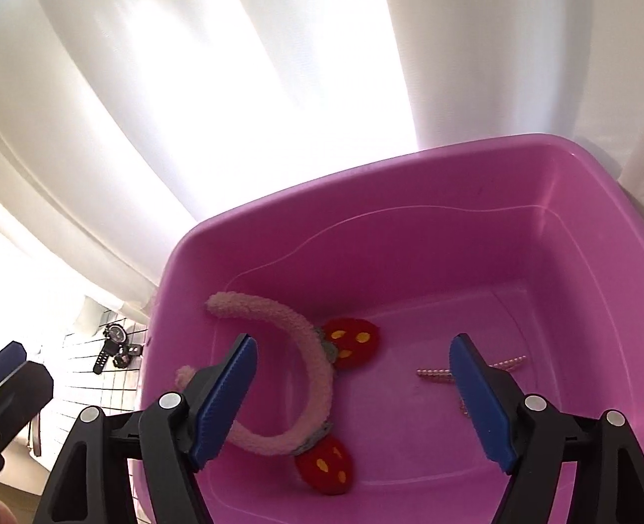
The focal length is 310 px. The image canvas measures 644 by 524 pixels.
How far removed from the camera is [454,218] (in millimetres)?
233

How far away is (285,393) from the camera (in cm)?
32.9

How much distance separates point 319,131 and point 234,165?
3.75 inches

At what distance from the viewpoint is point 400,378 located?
29.3cm

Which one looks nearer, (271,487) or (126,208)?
(271,487)

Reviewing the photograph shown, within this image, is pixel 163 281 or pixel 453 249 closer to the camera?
pixel 163 281

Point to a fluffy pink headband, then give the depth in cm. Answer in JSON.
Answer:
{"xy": [303, 350], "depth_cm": 31.1}

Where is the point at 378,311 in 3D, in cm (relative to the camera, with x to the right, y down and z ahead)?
(6.2, 5.6, 33.5)

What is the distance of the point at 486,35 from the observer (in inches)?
4.94

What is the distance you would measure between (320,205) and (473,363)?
0.172m

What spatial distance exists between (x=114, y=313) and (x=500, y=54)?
2.546 feet

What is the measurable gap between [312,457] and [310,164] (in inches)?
10.26

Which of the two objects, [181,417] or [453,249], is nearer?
[181,417]

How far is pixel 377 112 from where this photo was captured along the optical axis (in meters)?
0.203

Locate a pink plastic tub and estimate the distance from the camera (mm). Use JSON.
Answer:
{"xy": [601, 186], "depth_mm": 132}

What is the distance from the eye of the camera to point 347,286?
1.007ft

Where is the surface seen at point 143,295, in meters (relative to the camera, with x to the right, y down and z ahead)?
(-0.277, 0.049, 0.412)

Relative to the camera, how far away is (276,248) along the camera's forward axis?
0.268 metres

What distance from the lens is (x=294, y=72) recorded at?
17.9 cm
